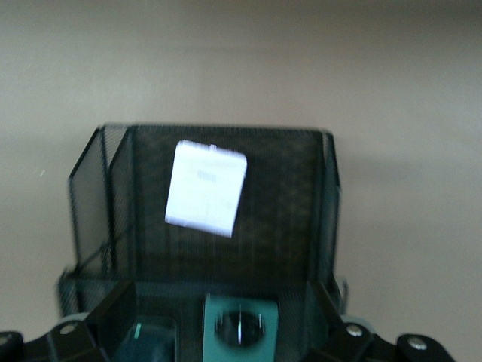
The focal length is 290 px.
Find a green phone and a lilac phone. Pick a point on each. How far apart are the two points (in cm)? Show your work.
Green phone: pixel (239, 324), depth ≈ 26.6 cm
Lilac phone: pixel (205, 188), depth ≈ 33.3 cm
Difference across the image ≈ 12.9 cm
Depth difference = 33.3 − 26.6 = 6.7 cm
Distance = √(difference across the image² + depth difference²) = √(12.9² + 6.7²) = 14.5 cm
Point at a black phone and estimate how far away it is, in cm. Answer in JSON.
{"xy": [151, 340], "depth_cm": 27.5}
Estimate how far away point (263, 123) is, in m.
0.366
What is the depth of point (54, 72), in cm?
36.9
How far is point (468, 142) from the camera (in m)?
0.357
